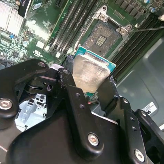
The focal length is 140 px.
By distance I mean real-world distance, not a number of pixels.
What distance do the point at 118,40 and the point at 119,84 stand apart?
0.099m

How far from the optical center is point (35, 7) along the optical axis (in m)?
0.180

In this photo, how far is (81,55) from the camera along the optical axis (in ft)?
0.442

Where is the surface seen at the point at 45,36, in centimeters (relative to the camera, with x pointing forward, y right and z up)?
(25.2, -6.7, 8.5)

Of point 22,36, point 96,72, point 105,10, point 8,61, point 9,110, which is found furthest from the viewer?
point 8,61

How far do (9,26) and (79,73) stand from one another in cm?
17.6

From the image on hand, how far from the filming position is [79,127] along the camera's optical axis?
0.065 meters

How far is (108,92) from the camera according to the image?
0.448ft

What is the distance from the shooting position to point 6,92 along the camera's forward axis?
6.6 cm

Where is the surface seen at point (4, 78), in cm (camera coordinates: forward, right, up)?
(7.3, -4.2, 0.2)

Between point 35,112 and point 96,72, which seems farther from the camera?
point 35,112

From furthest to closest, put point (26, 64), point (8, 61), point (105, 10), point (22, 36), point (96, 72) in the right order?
point (8, 61)
point (22, 36)
point (105, 10)
point (96, 72)
point (26, 64)

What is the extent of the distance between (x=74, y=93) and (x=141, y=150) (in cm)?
4.8

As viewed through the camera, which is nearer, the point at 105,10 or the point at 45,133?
the point at 45,133

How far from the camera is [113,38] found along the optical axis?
0.251 metres

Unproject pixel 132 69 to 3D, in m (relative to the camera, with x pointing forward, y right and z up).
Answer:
(0.287, 0.106, 0.026)

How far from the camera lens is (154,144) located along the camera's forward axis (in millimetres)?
93

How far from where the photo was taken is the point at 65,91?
8.8cm

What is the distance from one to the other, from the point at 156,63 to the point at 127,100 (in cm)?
15.5

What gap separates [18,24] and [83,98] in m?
0.212

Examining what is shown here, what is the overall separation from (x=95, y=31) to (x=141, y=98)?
0.142 meters

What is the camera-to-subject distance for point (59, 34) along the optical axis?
0.245 m
